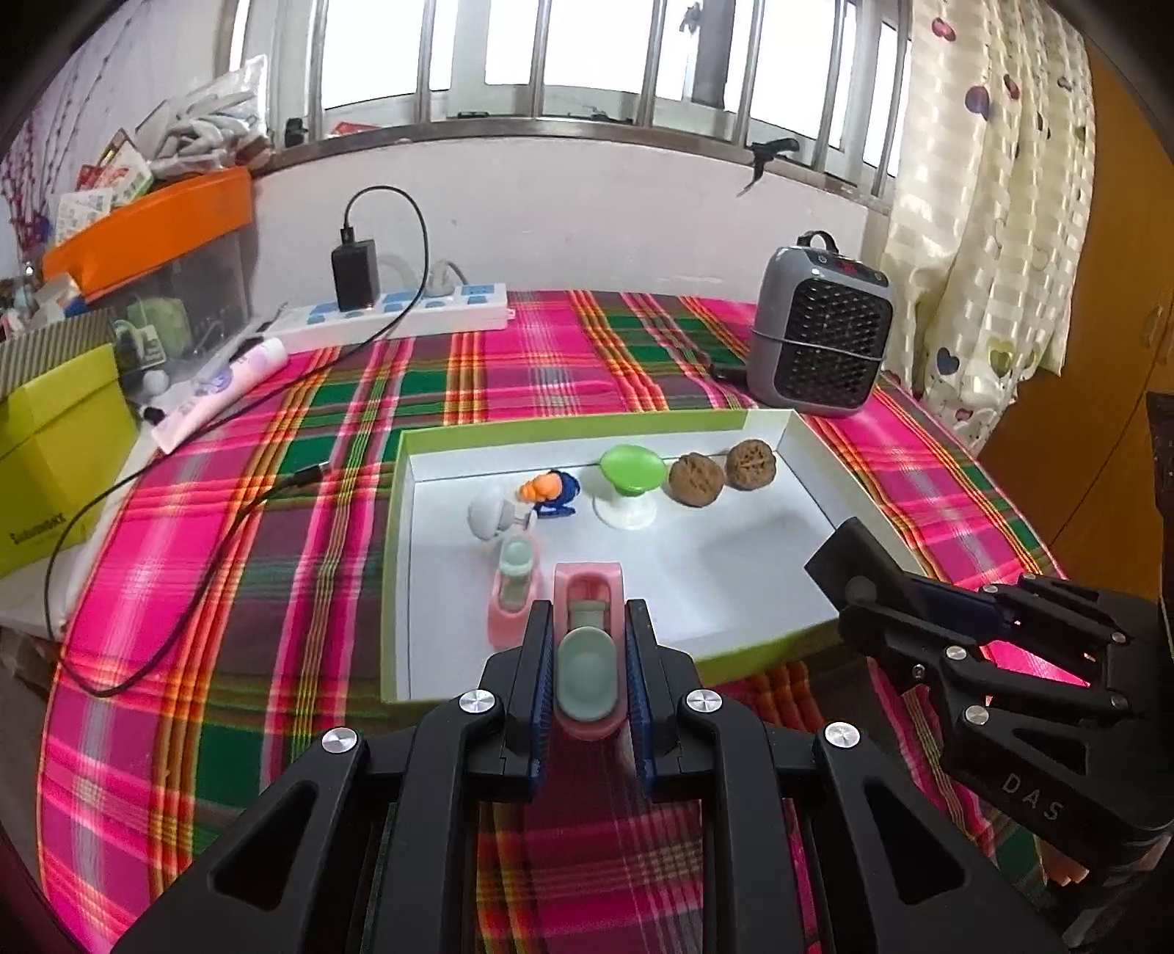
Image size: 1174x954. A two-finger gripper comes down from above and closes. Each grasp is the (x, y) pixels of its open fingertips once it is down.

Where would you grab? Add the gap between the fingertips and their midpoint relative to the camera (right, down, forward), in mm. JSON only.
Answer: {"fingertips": [[296, 466], [302, 506]], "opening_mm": 41, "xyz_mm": [-172, -8, 231]}

